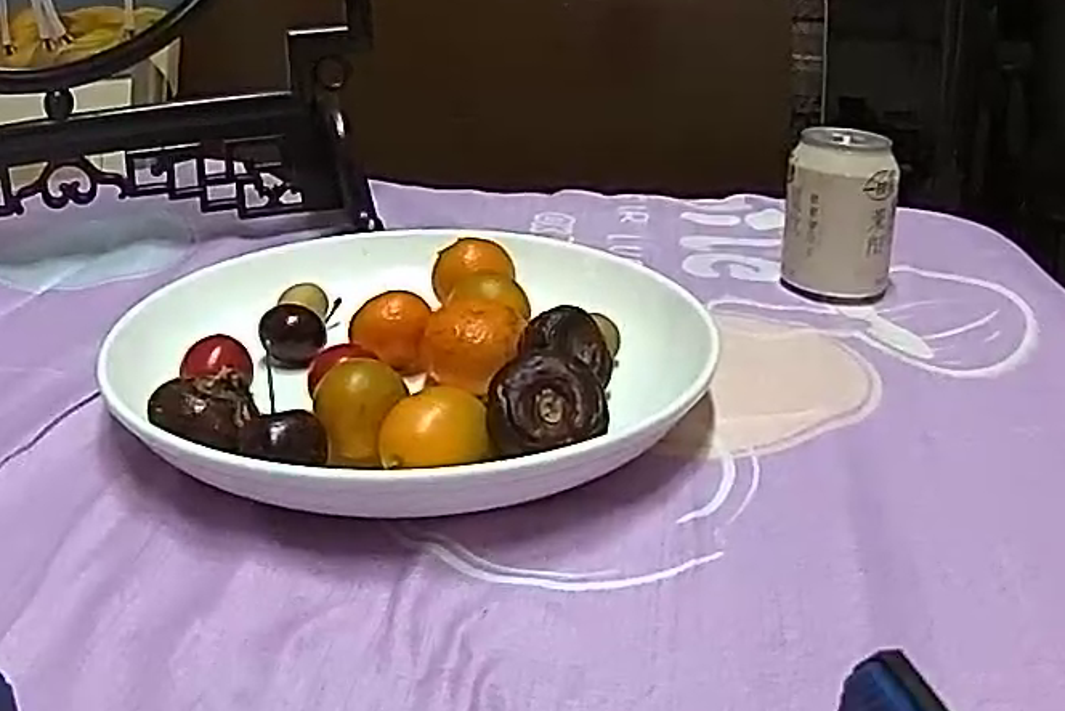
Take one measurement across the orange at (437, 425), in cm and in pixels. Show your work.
Physical size ~ 3.5 cm
Opposite edges: (383, 427), (487, 424)
Apparent size = sqrt((487 - 383)**2 + (427 - 424)**2) = 104 px
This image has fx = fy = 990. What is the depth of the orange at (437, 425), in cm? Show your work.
Distance from the camera = focal length * physical size / apparent size = 990 * 3.5 / 104 = 33.3 cm
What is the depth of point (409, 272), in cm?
51.3
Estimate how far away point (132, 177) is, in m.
0.61
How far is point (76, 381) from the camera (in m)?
0.45
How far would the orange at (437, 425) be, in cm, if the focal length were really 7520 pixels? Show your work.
Distance from the camera = focal length * physical size / apparent size = 7520 * 3.5 / 104 = 253.1 cm
